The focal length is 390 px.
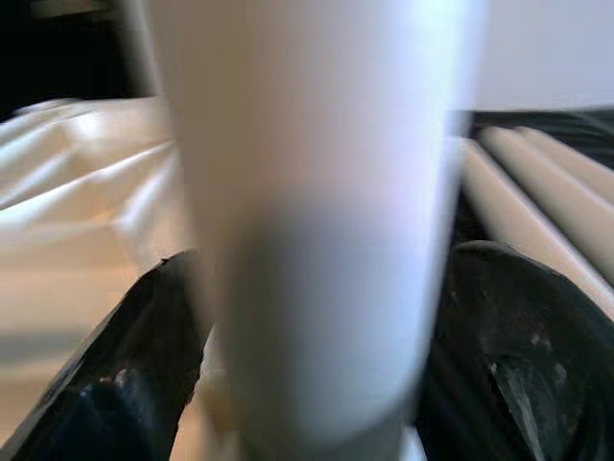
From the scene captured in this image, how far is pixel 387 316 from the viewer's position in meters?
0.062

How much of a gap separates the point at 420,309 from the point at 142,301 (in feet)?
0.161

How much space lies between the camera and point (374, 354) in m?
0.061

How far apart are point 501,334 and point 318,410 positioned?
0.035 m

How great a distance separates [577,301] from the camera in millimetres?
60

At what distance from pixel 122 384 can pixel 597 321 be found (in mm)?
72

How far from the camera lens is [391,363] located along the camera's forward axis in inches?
2.50

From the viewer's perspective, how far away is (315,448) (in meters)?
0.070

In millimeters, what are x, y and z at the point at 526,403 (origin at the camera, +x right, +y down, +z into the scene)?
(36, 30, 64)

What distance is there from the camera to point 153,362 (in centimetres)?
6.9

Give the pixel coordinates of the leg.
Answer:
(307, 222)

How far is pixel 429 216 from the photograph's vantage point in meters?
0.062

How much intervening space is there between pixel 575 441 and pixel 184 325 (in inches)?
2.57

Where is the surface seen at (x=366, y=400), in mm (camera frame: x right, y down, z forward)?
(10, 28, 62)

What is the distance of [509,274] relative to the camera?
0.069m
